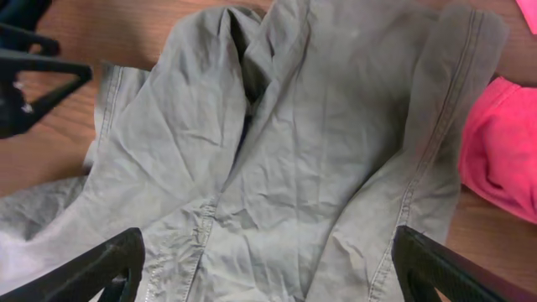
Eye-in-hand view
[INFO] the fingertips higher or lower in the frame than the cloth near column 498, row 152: lower
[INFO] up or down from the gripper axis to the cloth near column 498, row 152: down
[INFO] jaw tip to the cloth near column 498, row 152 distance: 0.254 m
